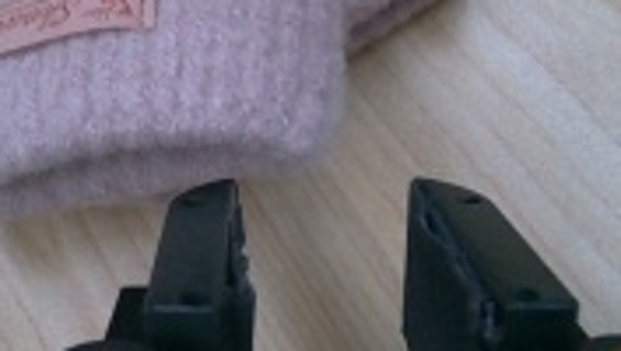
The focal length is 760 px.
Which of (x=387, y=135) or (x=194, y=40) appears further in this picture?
(x=387, y=135)

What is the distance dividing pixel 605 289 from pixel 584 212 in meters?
0.014

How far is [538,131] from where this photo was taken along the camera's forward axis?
0.457 feet

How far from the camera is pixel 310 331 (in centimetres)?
13.2

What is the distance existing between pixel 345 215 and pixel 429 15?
0.041 m

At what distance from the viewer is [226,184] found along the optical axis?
9.8cm

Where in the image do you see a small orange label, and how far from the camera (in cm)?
(61, 19), 10.7 cm

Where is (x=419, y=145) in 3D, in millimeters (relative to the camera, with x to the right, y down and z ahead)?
(19, -5, 140)

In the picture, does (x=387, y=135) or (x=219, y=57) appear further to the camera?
(x=387, y=135)

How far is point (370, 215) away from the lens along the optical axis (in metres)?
0.137

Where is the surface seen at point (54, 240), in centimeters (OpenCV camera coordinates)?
(-4.7, 1.2, 13.7)

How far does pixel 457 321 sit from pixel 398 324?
0.175 feet

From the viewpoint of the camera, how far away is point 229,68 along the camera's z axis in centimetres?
10.5

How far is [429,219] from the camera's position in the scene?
95 mm

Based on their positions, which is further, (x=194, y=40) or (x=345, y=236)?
(x=345, y=236)

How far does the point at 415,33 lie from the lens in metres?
0.144

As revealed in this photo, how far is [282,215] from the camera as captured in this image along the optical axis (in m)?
0.137

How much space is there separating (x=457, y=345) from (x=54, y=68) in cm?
6.6
